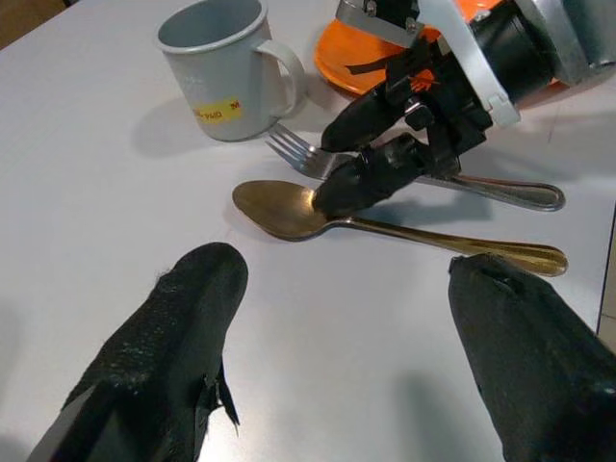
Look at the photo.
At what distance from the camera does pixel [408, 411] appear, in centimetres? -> About 17.2 cm from the camera.
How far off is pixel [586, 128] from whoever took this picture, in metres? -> 0.253 m, roughly.
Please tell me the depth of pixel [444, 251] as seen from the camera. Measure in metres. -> The camera is 0.217 m from pixel [444, 251].
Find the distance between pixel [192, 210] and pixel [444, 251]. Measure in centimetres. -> Around 16.9 cm.
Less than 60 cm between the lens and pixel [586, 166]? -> Yes.
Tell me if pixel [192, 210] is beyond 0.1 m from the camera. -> Yes.
